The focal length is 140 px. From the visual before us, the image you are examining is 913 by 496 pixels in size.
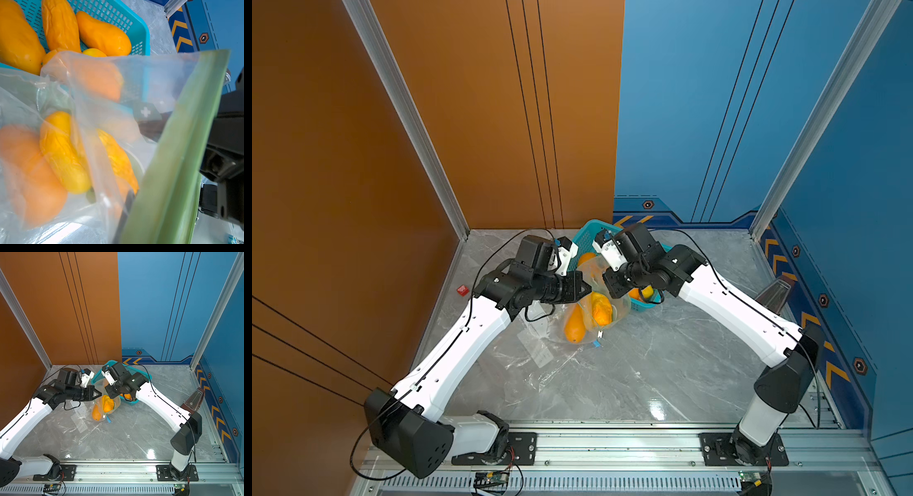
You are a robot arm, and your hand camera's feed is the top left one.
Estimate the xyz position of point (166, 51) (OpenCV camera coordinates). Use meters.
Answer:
(0.206, -0.303, 0.598)

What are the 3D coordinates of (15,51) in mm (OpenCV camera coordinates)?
(-172, -109, 242)

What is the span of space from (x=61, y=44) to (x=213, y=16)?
0.648 m

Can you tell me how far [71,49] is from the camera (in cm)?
31.3

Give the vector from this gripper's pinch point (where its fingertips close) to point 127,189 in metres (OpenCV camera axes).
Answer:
(-0.002, 0.036, 0.089)

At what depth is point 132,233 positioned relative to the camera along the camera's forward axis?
0.061 m

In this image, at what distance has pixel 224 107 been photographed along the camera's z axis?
8.3cm

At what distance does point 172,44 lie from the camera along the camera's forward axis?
63.6 centimetres

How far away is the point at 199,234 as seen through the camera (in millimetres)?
529

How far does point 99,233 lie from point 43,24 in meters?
0.452

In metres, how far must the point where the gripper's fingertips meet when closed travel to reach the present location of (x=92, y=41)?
0.362

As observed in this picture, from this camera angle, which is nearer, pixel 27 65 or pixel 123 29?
pixel 27 65

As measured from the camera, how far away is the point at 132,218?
2.73 inches

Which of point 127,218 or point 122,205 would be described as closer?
point 127,218

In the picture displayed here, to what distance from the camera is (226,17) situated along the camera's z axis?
20.35 inches

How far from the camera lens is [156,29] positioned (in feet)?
1.915

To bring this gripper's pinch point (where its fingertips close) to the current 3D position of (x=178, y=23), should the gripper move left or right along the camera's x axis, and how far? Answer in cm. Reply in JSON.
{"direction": "right", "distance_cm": 28.7}

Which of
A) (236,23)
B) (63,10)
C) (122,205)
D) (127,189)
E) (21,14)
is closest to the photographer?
(122,205)

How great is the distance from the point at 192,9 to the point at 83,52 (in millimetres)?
609

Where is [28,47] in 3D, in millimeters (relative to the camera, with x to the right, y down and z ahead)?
(-159, -121, 251)

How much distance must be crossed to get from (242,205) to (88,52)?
0.370m

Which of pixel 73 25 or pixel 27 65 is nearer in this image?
pixel 27 65

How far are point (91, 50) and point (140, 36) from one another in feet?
0.500

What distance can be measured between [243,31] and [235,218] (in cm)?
69.3

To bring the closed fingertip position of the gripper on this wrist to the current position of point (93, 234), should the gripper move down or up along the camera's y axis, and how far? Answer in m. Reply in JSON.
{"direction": "down", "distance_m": 0.192}

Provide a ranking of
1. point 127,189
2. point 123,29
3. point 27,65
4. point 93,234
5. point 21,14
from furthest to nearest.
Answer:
point 123,29
point 93,234
point 21,14
point 27,65
point 127,189

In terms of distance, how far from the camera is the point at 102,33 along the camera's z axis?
348 millimetres
